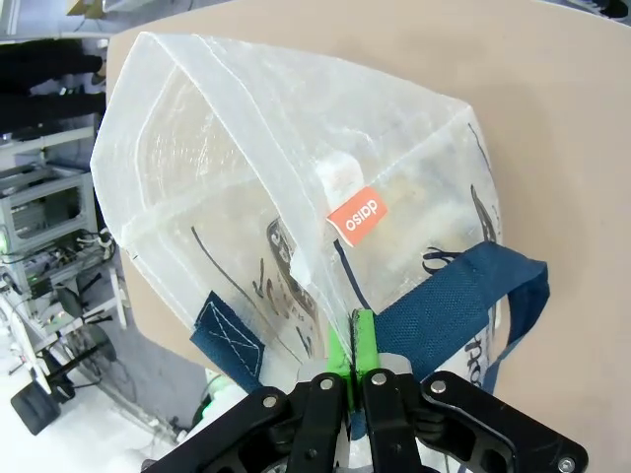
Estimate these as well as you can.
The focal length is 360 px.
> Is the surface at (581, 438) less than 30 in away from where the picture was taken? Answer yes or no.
yes
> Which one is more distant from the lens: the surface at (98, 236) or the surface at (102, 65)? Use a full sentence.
Of the pair the surface at (98, 236) and the surface at (102, 65), the one farther out is the surface at (98, 236).
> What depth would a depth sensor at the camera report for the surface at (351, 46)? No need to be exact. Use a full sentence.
The photo places the surface at (351, 46) at a depth of 14 in.
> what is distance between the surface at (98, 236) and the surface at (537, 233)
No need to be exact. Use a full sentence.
Taking depth into account, the surface at (98, 236) and the surface at (537, 233) are 92 in apart.
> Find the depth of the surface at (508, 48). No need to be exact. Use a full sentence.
Seen from the camera, the surface at (508, 48) lies at a depth of 11 in.
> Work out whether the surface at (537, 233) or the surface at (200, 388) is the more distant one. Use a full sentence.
Of the surface at (537, 233) and the surface at (200, 388), the one with the larger depth is the surface at (200, 388).
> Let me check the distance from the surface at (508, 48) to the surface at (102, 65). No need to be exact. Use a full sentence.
In the real scene, the surface at (508, 48) and the surface at (102, 65) are separated by 83 in, point to point.
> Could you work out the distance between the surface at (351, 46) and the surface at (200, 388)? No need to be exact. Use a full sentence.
Taking depth into account, the surface at (351, 46) and the surface at (200, 388) are 92 in apart.
